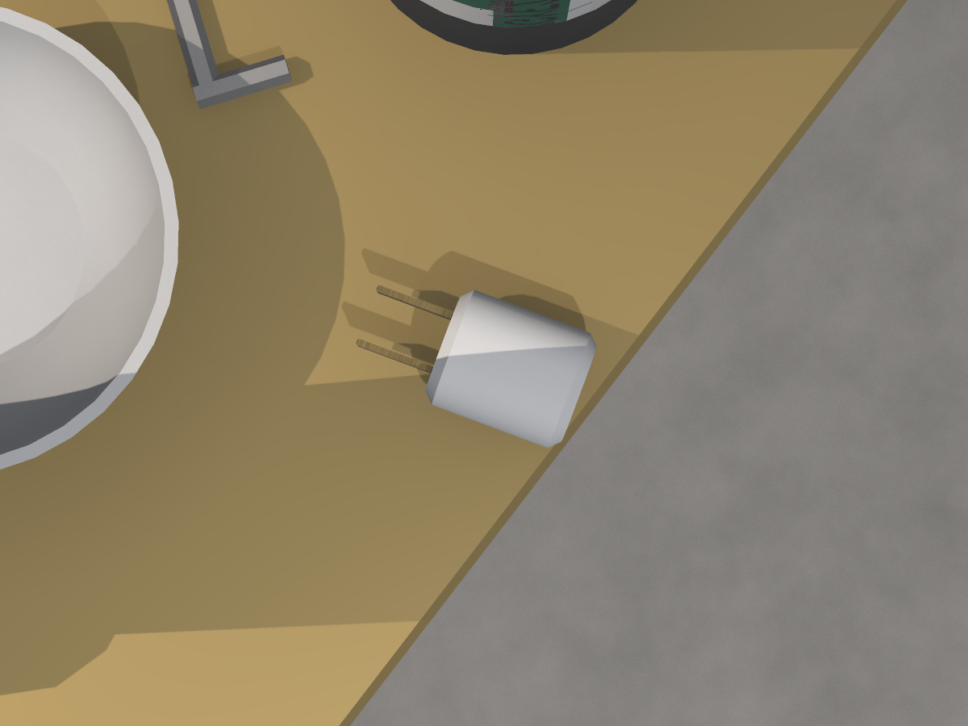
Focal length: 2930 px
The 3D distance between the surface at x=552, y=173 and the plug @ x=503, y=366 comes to 51 mm.
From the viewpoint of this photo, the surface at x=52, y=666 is 658 mm away.
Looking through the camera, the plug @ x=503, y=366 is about 639 mm away.
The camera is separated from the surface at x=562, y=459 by 1445 mm.
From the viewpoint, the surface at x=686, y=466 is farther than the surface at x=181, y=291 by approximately 784 mm.
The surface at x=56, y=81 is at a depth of 643 mm.
